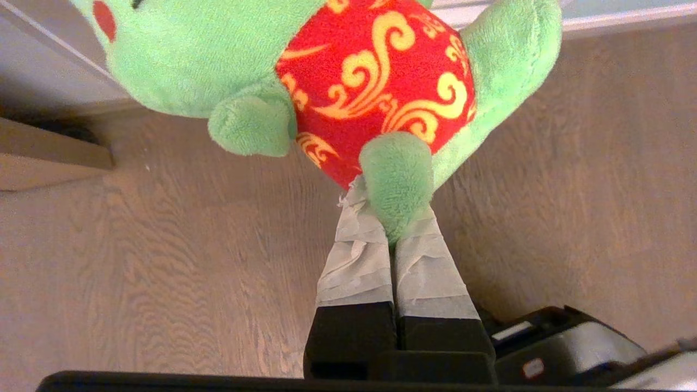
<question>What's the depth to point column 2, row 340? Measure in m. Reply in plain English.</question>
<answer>Point column 2, row 340 sits 0.627 metres from the camera.</answer>
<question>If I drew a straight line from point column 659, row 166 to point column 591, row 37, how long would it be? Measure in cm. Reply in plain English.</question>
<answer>The segment joining point column 659, row 166 and point column 591, row 37 has a length of 38.7 centimetres.</answer>
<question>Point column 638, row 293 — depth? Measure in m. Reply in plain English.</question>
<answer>The distance between the lens and point column 638, row 293 is 0.910 metres.</answer>
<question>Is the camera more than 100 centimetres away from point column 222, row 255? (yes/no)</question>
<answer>No.</answer>
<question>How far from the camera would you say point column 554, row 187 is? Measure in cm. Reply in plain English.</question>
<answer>In camera coordinates, point column 554, row 187 has a depth of 86.3 centimetres.</answer>
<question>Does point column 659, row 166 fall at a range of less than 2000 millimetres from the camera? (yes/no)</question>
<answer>Yes.</answer>
